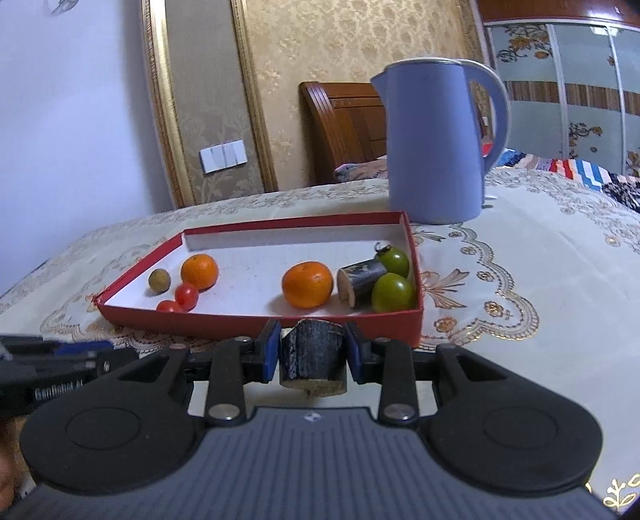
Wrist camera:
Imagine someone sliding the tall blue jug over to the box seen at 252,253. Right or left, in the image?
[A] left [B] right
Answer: A
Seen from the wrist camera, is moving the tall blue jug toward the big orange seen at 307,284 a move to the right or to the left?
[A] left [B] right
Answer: A
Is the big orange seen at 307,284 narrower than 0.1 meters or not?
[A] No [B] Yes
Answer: B
